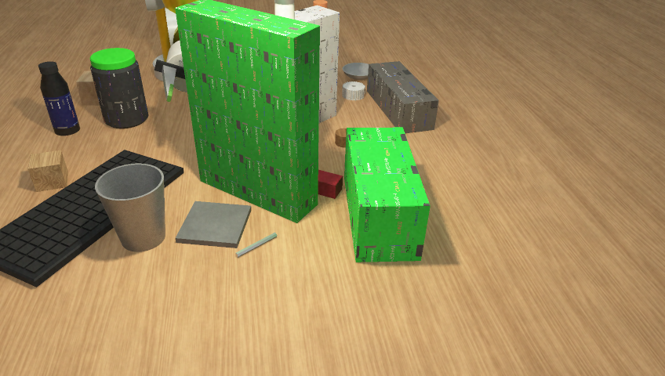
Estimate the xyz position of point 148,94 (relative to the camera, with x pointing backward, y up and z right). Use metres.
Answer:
(-1.148, 0.207, -0.407)

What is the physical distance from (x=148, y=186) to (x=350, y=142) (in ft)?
1.00

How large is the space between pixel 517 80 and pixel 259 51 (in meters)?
0.81

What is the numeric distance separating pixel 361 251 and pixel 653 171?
59.9 cm

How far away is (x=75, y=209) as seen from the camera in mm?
784

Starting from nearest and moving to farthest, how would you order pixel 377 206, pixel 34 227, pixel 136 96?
pixel 377 206 < pixel 34 227 < pixel 136 96

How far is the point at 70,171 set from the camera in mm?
895

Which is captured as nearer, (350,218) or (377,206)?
(377,206)

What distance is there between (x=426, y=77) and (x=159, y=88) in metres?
0.63

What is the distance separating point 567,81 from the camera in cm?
126.5

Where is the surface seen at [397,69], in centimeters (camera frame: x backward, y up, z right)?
(-113.0, 25.9, 14.3)

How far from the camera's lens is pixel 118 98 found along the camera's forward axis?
0.98 m

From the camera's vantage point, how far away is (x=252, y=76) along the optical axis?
69.5 centimetres

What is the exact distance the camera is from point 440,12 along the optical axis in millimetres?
1699

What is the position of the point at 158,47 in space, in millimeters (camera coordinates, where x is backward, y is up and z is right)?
(-1382, 375, -465)

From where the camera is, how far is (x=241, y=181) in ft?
2.69

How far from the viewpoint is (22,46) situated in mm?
1361

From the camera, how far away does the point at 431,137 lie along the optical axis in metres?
1.02

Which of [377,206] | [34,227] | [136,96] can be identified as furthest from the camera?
[136,96]

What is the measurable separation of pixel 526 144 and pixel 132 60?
0.77 m

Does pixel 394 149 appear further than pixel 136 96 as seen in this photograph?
No

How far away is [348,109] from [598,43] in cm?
86.4

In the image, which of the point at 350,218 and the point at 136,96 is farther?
the point at 136,96
